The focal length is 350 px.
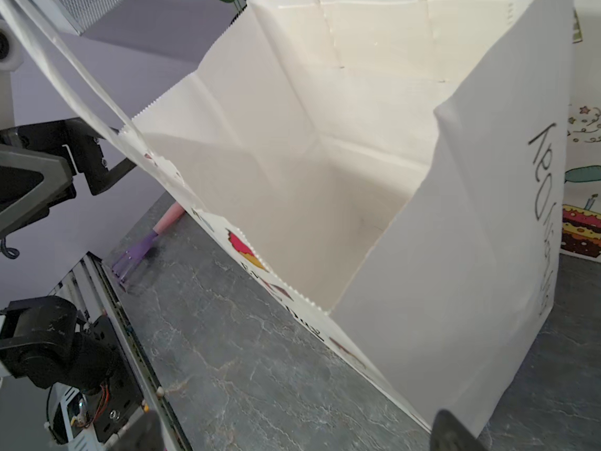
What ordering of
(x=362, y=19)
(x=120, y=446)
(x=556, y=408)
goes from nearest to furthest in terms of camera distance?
(x=120, y=446), (x=362, y=19), (x=556, y=408)

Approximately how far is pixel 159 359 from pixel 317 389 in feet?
0.801

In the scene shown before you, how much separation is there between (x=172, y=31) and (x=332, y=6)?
1.958 feet

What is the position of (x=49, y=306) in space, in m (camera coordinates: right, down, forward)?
(-0.317, 0.095, 0.434)

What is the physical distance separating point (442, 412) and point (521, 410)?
9.53 inches

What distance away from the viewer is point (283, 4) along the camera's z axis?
0.760 feet

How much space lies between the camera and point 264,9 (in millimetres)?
245

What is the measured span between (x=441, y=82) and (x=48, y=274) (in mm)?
796

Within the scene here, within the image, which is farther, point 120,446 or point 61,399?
point 61,399

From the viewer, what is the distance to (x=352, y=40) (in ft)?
0.708

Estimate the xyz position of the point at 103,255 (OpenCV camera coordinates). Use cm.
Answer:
(-42.4, 6.0, 74.7)

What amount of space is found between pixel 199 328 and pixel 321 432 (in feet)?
0.723

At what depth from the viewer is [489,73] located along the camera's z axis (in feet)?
0.369

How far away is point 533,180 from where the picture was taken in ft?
0.504

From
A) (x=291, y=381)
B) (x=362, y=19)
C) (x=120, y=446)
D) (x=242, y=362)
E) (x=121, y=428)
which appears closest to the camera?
(x=120, y=446)

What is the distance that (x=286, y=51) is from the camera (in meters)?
0.264

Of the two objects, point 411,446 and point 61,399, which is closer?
point 411,446

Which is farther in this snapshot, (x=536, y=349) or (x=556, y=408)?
(x=536, y=349)

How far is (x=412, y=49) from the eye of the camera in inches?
7.52

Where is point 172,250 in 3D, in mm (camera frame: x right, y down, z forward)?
(-222, 41, 605)

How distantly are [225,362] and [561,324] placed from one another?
34.2 cm

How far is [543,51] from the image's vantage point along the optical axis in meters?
0.127

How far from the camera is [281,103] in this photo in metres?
0.288
